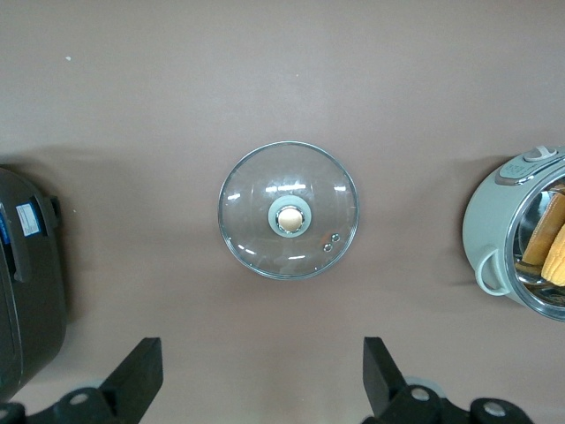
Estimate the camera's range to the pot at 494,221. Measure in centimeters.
About 49.0 cm.
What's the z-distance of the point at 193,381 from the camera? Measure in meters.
About 0.646 m from the camera.
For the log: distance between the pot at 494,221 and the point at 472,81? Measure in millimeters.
I'd say 233 mm.
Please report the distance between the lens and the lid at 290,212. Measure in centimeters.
That's 52.9 cm.
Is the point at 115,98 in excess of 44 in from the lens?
nope
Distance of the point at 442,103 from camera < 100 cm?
yep
